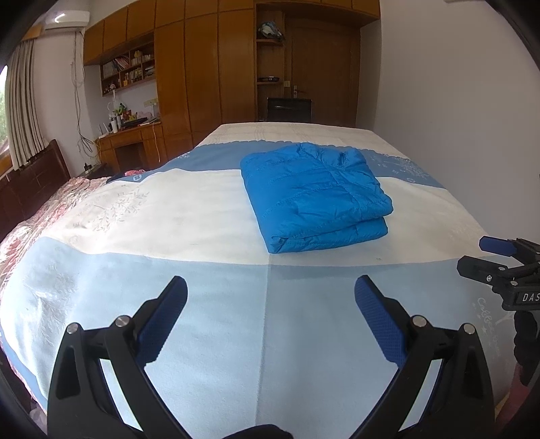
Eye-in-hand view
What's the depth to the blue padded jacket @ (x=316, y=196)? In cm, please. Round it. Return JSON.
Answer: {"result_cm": 33}
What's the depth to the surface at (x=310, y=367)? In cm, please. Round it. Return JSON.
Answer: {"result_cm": 19}
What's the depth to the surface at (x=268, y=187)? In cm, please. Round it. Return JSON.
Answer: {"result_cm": 38}
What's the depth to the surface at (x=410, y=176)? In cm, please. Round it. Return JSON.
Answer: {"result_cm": 60}
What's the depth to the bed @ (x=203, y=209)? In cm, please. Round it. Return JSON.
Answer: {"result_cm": 44}
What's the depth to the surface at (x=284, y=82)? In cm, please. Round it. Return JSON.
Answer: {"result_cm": 211}
